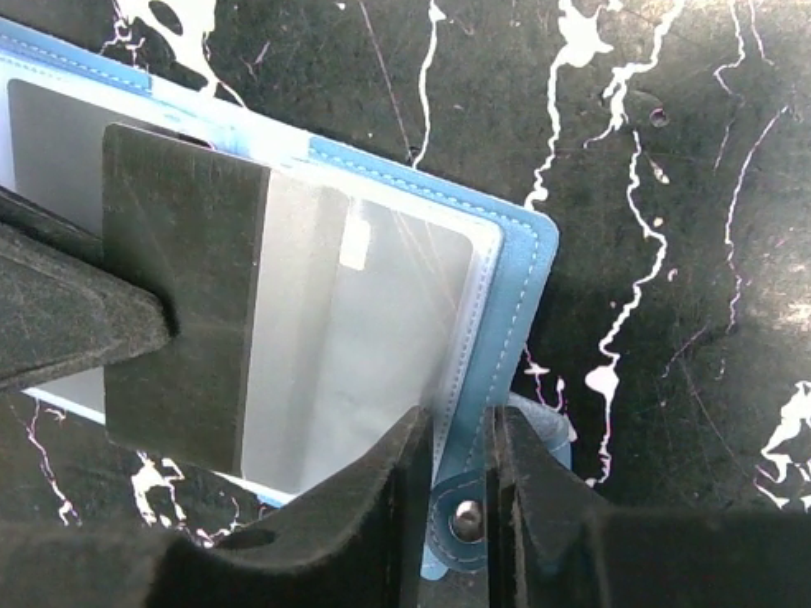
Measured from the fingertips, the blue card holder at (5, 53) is 0.138 m away.
